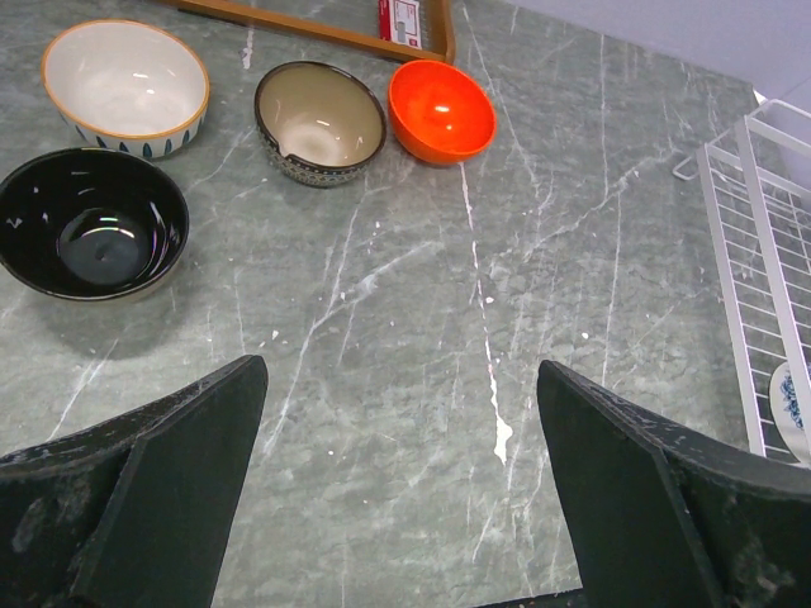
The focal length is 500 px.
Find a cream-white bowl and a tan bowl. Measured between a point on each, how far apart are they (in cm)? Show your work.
Cream-white bowl: pixel (122, 81), depth ≈ 40.2 cm
Tan bowl: pixel (319, 119), depth ≈ 45.7 cm
Offset in the image plane ≈ 15.3 cm
Depth offset = 45.7 - 40.2 = 5.5 cm
Straight-line distance = √(offset in the image plane² + depth offset²) = √(15.3² + 5.5²) = 16.3 cm
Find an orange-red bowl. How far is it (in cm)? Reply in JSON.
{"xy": [440, 113], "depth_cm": 51.1}
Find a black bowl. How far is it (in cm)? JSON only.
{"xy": [94, 221], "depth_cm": 35.4}
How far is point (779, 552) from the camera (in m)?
0.06
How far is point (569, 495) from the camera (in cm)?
11.9
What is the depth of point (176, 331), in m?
0.37
